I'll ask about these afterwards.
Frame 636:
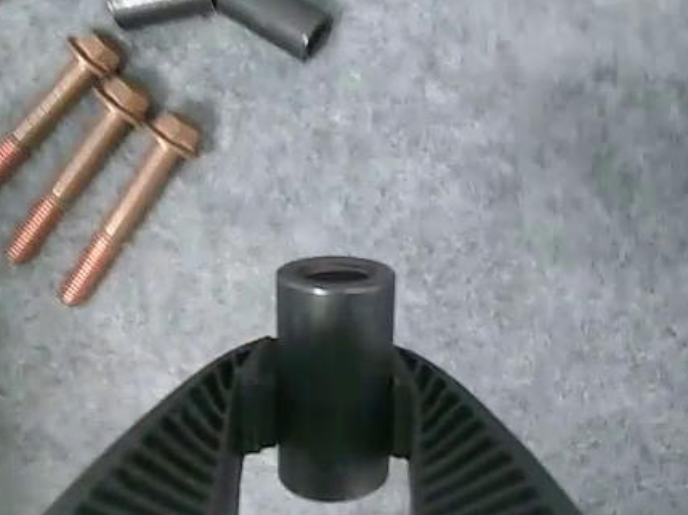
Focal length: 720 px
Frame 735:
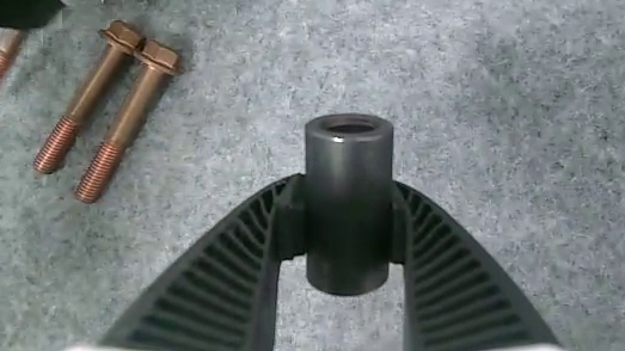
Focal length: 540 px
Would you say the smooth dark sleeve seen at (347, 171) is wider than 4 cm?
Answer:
no
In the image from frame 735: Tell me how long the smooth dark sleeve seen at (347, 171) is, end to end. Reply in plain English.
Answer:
Around 4.1 cm long.
